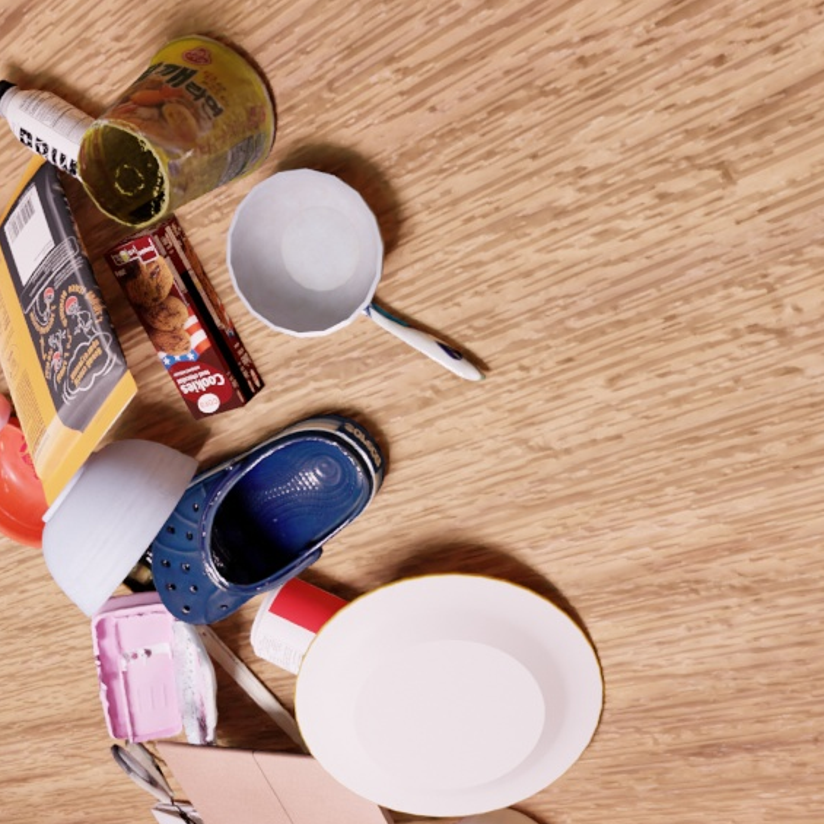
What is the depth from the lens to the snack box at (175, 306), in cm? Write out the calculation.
Edge pixels: (139, 234), (232, 409)
Real size across the view ≈ 14.5 cm
Size in the image = √((232 − 139)² + (409 − 234)²) = 198 px
Focal length ≈ 1340 px
Depth = focal length × real size ÷ size in the image = 1340 × 14.5 ÷ 198 = 98.1 cm
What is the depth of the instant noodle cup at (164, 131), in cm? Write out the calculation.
Edge pixels: (252, 61), (108, 217)
Real size across the view ≈ 13.5 cm
Size in the image = √((252 − 108)² + (217 − 61)²) = 212 px
Depth = focal length × real size ÷ size in the image = 1340 × 13.5 ÷ 212 = 85.3 cm
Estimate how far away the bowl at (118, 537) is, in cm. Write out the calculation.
Edge pixels: (171, 447), (62, 591)
Real size across the view ≈ 14.1 cm
Size in the image = √((171 − 62)² + (591 − 447)²) = 181 px
Depth = focal length × real size ÷ size in the image = 1340 × 14.1 ÷ 181 = 104.4 cm
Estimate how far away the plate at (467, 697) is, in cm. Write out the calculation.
Edge pixels: (294, 695), (603, 695)
Real size across the view ≈ 23.1 cm
Size in the image = 603 − 294 = 309 px
Depth = focal length × real size ÷ size in the image = 1340 × 23.1 ÷ 309 = 100.2 cm
